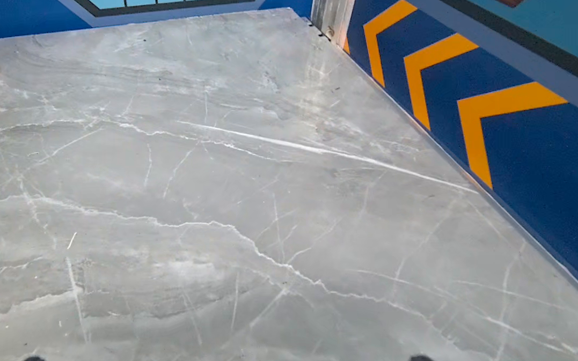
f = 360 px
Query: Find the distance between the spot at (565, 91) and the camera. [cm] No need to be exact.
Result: 29
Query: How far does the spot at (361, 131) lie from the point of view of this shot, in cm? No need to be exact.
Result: 32
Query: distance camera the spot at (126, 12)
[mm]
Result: 410
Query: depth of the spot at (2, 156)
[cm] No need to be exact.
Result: 24
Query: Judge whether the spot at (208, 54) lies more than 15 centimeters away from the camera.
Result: yes
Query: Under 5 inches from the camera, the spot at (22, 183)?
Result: no
